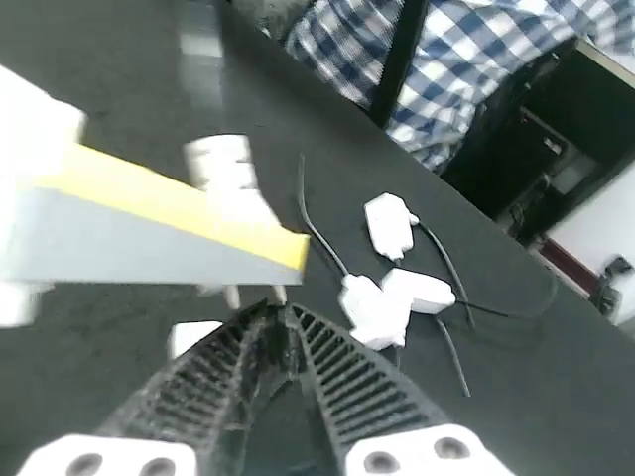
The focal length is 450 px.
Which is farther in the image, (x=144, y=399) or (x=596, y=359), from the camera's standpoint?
(x=596, y=359)

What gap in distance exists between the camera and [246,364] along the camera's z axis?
0.321 feet

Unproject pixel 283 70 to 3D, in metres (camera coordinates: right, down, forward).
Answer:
(-0.029, -0.164, 0.460)

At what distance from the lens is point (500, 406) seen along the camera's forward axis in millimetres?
322

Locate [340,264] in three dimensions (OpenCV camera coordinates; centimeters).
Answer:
(2.2, 2.5, 34.3)

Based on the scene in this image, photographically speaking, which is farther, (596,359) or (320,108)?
(320,108)

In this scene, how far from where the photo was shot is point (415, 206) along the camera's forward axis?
1.336ft

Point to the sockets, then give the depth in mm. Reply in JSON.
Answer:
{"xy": [389, 221], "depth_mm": 368}

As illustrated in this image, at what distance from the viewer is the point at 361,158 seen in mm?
421

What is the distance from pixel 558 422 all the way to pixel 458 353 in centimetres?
8.6

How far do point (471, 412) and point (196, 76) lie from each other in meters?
0.356

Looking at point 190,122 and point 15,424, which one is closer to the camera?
point 15,424

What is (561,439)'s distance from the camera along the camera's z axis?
1.056 feet

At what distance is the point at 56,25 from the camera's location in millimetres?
393

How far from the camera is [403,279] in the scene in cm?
33.8

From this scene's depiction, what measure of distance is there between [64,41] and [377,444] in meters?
0.430

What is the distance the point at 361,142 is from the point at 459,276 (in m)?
0.156

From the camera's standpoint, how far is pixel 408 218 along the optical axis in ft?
1.252
